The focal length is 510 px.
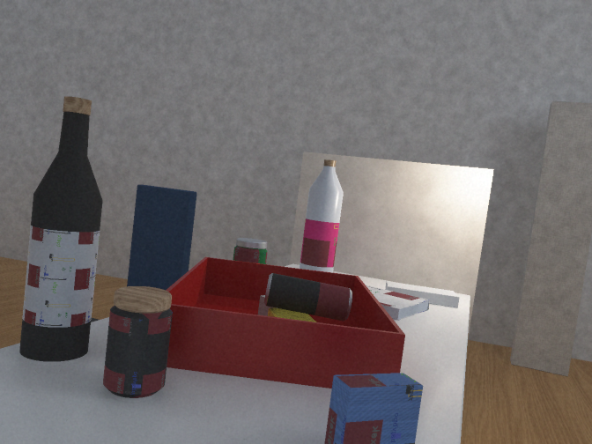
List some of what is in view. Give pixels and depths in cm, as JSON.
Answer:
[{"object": "bottle", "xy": [62, 247], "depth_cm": 56.1}, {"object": "jar", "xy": [137, 342], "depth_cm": 49.7}, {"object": "box", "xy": [426, 293], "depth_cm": 120.8}]

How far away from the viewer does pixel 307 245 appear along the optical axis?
1.305 meters

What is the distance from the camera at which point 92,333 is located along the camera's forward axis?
0.684 meters

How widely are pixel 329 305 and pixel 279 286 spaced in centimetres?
8.1

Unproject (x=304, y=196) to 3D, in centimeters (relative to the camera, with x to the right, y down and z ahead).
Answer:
(2.5, -7.6, 154.9)

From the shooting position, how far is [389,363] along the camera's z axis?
1.981ft

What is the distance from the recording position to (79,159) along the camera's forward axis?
0.578 meters

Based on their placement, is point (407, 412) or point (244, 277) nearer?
point (407, 412)

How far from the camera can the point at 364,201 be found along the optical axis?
4.887 ft

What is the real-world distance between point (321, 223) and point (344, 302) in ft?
1.662

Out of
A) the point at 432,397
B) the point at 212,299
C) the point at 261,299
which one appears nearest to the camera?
the point at 432,397

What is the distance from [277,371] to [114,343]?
196mm

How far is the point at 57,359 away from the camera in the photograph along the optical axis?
57.2cm

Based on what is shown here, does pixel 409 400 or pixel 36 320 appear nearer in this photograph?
pixel 409 400

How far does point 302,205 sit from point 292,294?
2.548ft

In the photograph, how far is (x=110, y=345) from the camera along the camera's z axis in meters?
0.505

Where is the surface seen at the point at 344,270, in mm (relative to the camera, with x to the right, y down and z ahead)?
(141, 144, 1513)

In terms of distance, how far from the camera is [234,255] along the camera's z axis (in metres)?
1.067
